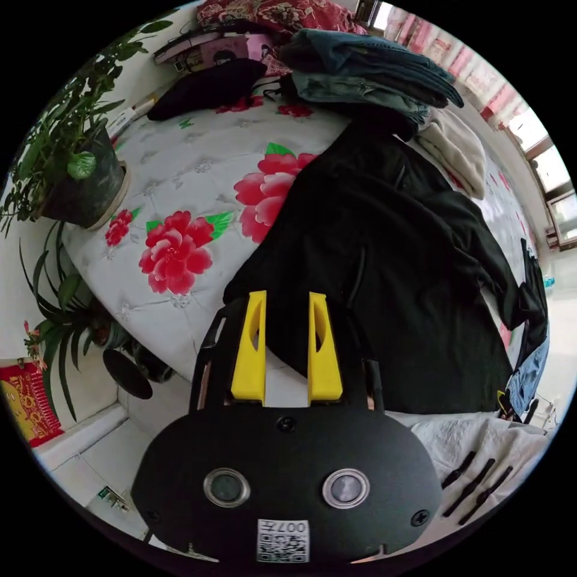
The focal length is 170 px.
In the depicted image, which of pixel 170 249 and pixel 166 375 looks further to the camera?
pixel 166 375

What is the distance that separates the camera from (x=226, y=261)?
20.6cm

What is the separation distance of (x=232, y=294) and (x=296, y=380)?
0.135m

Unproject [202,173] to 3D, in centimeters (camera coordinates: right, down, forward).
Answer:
(-14.6, -19.7, 21.4)

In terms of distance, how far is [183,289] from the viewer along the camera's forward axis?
19.6 centimetres

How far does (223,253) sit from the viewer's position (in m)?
0.207

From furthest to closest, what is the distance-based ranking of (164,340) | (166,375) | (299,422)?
(166,375) > (164,340) > (299,422)

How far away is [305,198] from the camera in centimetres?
21.6

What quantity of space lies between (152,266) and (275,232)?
186 millimetres

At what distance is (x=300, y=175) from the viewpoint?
0.720 feet

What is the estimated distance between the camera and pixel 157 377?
1.982ft

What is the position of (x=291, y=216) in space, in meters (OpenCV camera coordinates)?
(0.000, -0.103, 0.216)

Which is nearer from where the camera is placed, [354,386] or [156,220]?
[354,386]

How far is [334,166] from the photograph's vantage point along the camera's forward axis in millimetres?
219

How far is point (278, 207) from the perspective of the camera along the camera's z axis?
216 millimetres

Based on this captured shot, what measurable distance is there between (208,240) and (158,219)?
4.32 inches

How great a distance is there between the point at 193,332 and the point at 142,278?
0.119 m

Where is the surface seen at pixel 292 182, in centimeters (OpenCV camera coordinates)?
(0.2, -16.5, 22.1)

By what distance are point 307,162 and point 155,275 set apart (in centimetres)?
28.9

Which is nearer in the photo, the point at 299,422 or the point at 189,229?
the point at 299,422

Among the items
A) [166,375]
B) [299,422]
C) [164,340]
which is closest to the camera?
[299,422]

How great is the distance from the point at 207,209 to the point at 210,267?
0.089 m

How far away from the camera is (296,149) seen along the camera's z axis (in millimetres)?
227
